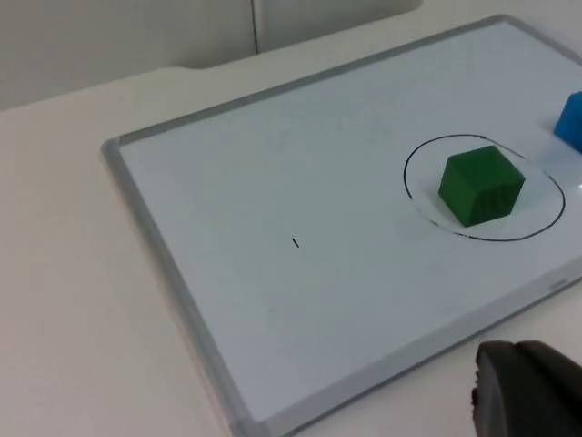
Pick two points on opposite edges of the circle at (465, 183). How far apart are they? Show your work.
Real size ≈ 15.6 cm
Endpoints: (409, 155), (551, 226)
Size in the image = √((551 − 409)² + (226 − 155)²) = 159 px
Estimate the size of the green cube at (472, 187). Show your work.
Real size ≈ 7.3 cm
Endpoints: (441, 196), (520, 174)
Size in the image = √((520 − 441)² + (196 − 174)²) = 82 px
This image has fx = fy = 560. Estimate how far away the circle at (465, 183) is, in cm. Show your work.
Distance from the camera = focal length × real size / size in the image = 560 × 15.6 / 159 = 54.9 cm
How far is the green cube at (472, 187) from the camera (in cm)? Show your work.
Distance from the camera = focal length × real size / size in the image = 560 × 7.3 / 82 = 49.9 cm
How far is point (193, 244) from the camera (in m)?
0.518
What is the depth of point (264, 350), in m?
0.439
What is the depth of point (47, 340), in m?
0.452
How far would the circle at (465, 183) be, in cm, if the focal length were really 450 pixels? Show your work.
Distance from the camera = focal length × real size / size in the image = 450 × 15.6 / 159 = 44.2 cm
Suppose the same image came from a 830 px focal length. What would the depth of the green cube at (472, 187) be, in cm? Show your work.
Distance from the camera = focal length × real size / size in the image = 830 × 7.3 / 82 = 73.9 cm
